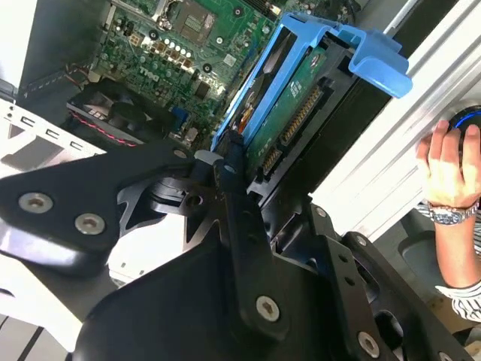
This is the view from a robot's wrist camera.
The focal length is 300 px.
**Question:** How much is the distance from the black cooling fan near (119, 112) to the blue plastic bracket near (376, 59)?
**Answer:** 26.8 cm

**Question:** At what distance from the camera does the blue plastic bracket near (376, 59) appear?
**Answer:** 9.6 cm

